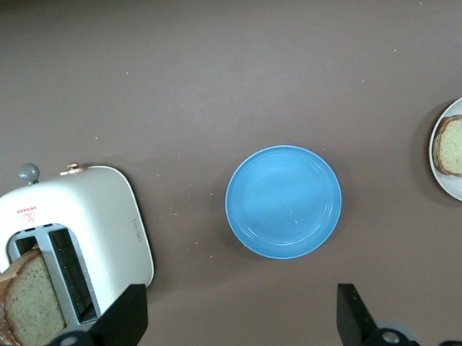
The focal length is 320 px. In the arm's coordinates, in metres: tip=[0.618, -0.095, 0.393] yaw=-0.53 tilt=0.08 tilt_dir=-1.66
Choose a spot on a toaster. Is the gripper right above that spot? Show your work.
Toaster: pixel (81, 215)
Where the gripper would land: (249, 169)
Offset right in the picture ≈ -0.211 m
Offset up in the picture ≈ -0.029 m
Picture right, in the arm's axes = (cos(yaw), sin(yaw)) = (cos(-0.53), sin(-0.53)) = (0.863, -0.506)
Picture up, in the arm's axes = (-sin(yaw), cos(yaw)) = (0.506, 0.863)
Move = offset right · picture right + offset up · picture up = -0.211 · (0.863, -0.506) + (-0.029) · (0.506, 0.863) = (-0.197, 0.082) m
Target = tip + move = (0.618, -0.095) + (-0.197, 0.082) = (0.421, -0.013) m
Length of the move = √((-0.197)² + 0.082²) = 0.213 m
Lined up (within 0.02 m)? 0.213 ≥ 0.02, so no
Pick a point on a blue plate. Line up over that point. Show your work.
Blue plate: pixel (283, 197)
Where the gripper would land: (249, 169)
Offset right in the picture ≈ 0.057 m
Offset up in the picture ≈ -0.054 m
Picture right, in the arm's axes = (cos(yaw), sin(yaw)) = (cos(-0.53), sin(-0.53)) = (0.863, -0.506)
Picture up, in the arm's axes = (-sin(yaw), cos(yaw)) = (0.506, 0.863)
Move = offset right · picture right + offset up · picture up = 0.057 · (0.863, -0.506) + (-0.054) · (0.506, 0.863) = (0.022, -0.075) m
Target = tip + move = (0.618, -0.095) + (0.022, -0.075) = (0.640, -0.170) m
Length of the move = √(0.022² + (-0.075)²) = 0.078 m
Lined up before the move (within 0.02 m)? 0.078 ≥ 0.02, so no
